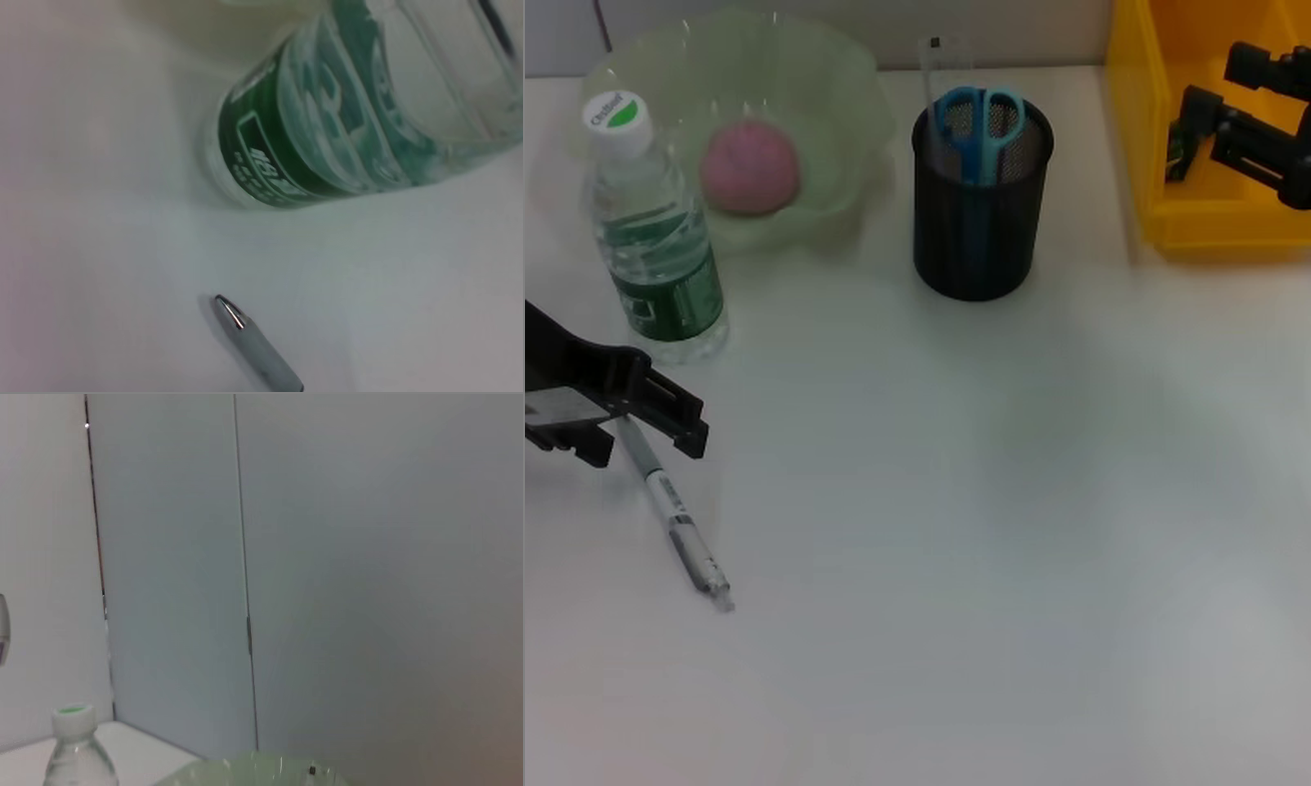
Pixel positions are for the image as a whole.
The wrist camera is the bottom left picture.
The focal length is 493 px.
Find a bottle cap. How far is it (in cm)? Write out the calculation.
Position in the image: (73, 719)
Opposite edges: (71, 705), (77, 736)
Span in the image = √((77 − 71)² + (736 − 705)²) = 32 px
Physical span ≈ 2.6 cm
Depth = focal length × physical span ÷ span in the image = 493 × 2.6 ÷ 32 = 40.1 cm
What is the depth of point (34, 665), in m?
0.819
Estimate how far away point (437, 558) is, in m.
0.417
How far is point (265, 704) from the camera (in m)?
0.597
